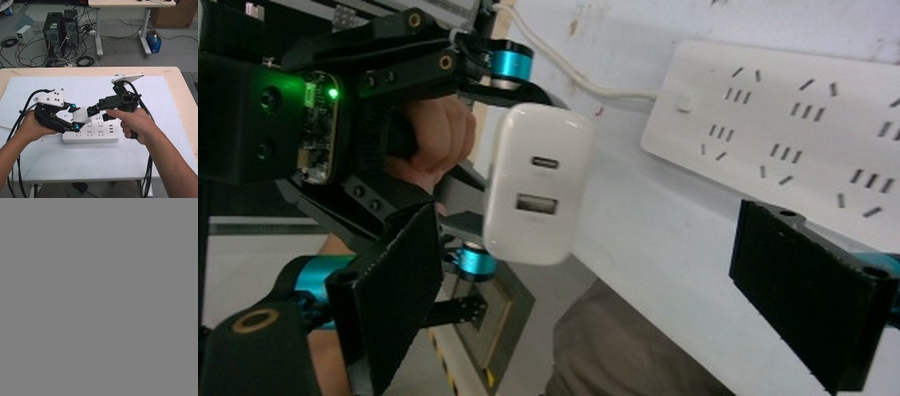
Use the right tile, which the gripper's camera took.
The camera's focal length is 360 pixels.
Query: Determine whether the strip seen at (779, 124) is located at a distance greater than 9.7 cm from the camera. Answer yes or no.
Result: Yes.
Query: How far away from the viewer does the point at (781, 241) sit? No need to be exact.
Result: It's about 8 cm away.
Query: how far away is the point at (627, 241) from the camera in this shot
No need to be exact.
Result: That's 33 cm.
